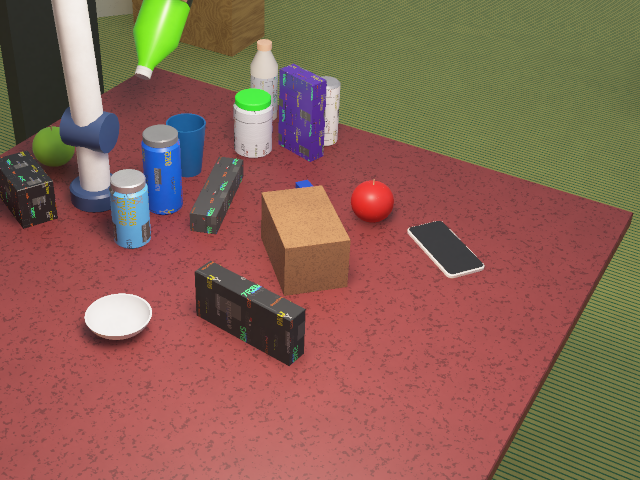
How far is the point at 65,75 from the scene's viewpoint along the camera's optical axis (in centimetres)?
163.6

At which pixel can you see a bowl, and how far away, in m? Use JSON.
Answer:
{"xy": [118, 316], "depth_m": 1.537}

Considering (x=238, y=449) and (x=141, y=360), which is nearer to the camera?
(x=238, y=449)

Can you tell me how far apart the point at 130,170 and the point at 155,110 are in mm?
466

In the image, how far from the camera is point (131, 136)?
2.00 metres

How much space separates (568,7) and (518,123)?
122.6cm

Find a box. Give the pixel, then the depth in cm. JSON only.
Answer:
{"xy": [302, 112], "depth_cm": 190.1}

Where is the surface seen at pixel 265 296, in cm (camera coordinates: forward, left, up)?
(145.8, 8.0, -8.3)

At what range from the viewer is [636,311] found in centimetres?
281.2

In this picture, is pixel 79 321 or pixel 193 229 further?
pixel 193 229

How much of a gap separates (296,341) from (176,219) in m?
0.42

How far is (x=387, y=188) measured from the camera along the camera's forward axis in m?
1.76

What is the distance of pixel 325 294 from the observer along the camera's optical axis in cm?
160.9

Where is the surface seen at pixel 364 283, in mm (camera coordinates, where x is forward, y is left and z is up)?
(1637, -73, -72)

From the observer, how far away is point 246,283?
148.2 centimetres

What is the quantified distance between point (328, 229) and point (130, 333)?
354 mm

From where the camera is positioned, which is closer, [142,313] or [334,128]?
[142,313]

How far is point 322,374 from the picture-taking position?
145.6 centimetres

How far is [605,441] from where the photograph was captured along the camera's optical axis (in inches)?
94.42
